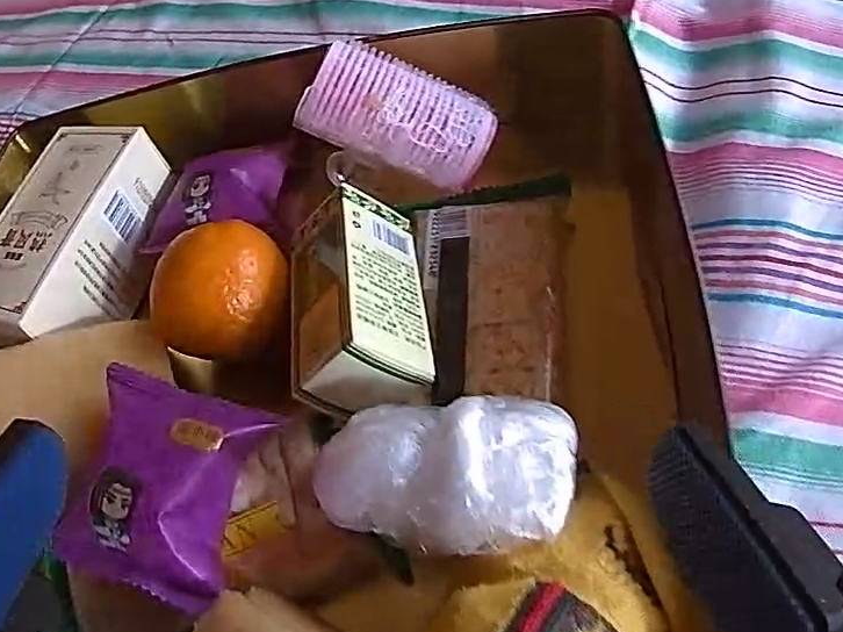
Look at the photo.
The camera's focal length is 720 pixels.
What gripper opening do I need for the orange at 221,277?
4.7 centimeters
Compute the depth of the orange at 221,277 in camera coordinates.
22.9 centimeters
